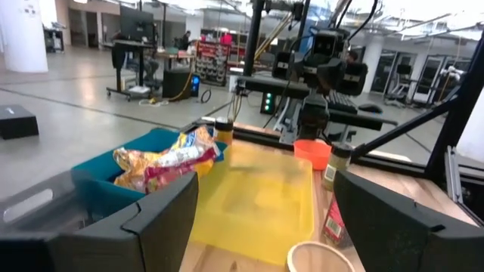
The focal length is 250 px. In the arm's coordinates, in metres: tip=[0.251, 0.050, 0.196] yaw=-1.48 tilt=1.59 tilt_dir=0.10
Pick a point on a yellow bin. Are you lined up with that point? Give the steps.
Yellow bin: at (246, 212)
Spot straight below the gripper: below the image
Offset right in the image: about 0.017 m
Offset up in the image: about 0.274 m
Image right, in the arm's axes = (cos(yaw), sin(yaw)) = (cos(-1.48), sin(-1.48)) = (0.091, -0.996)
Image up, in the arm's axes = (-sin(yaw), cos(yaw)) = (0.996, 0.091)
Move = offset right * image right + offset up * image up = 0.017 * (0.091, -0.996) + 0.274 * (0.996, 0.091) = (0.274, 0.008) m
Target = tip + move = (0.251, 0.050) + (0.274, 0.008) = (0.525, 0.058) m
Distance to move = sqrt(0.274^2 + 0.008^2) = 0.274 m
Lined up (within 0.02 m)? 0.274 >= 0.02, so no
